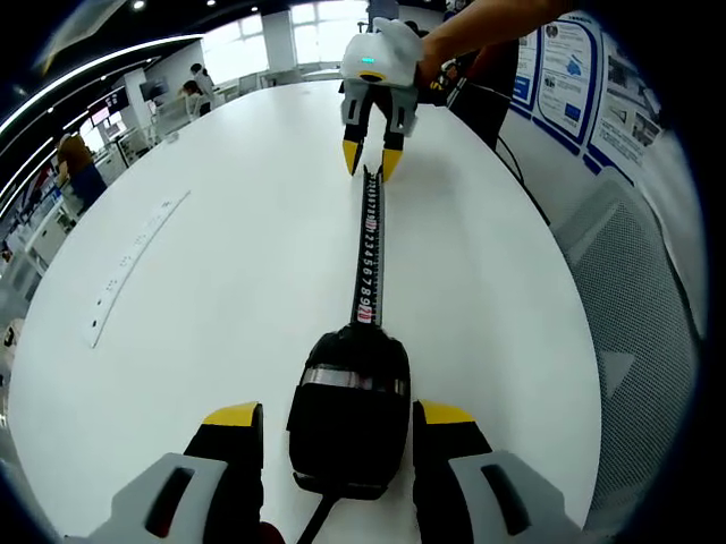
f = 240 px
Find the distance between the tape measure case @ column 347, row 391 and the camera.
8cm

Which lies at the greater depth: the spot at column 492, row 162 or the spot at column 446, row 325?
the spot at column 492, row 162

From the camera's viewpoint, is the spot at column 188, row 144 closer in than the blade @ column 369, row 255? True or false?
false

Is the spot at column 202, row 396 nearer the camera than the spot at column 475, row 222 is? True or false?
true

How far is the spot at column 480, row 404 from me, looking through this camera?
14cm

